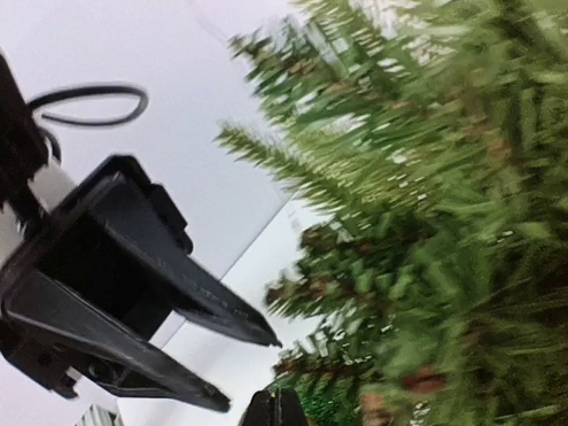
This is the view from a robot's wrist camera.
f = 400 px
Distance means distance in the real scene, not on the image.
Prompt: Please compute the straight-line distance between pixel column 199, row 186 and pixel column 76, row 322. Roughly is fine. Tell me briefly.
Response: Somewhere around 19 inches.

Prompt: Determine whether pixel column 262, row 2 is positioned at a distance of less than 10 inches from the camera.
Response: no

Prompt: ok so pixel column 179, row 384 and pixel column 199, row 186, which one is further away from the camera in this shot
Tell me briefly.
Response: The more distant is pixel column 199, row 186.

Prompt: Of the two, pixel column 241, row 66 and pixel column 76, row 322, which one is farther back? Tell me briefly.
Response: Pixel column 241, row 66 is more distant.

